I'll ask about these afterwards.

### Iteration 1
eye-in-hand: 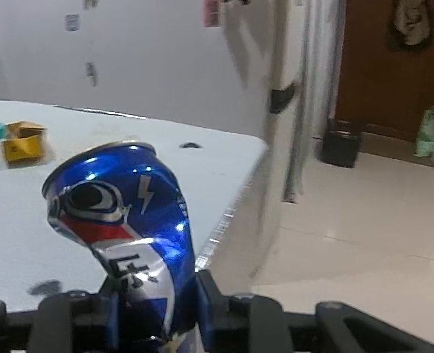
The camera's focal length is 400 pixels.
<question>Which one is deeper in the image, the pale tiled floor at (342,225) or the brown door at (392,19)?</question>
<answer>brown door</answer>
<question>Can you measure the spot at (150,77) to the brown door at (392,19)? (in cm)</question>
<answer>231</answer>
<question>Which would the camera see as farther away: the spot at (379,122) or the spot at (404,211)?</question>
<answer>spot at (379,122)</answer>
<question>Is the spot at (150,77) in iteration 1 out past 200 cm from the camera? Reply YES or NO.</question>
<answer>NO</answer>
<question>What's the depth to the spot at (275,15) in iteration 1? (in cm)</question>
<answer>105</answer>

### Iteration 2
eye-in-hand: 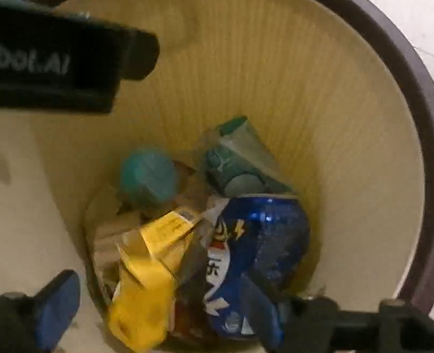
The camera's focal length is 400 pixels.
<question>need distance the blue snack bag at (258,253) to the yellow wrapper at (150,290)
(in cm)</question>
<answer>8</answer>
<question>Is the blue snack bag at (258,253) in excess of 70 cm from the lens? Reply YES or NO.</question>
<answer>NO</answer>
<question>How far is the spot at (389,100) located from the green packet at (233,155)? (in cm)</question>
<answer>15</answer>
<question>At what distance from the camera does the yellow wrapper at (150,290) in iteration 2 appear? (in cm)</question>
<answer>27</answer>
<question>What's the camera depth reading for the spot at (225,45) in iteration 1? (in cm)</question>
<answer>111</answer>
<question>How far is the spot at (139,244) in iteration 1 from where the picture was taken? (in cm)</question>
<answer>12</answer>
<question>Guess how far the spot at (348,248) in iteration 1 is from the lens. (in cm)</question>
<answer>170</answer>
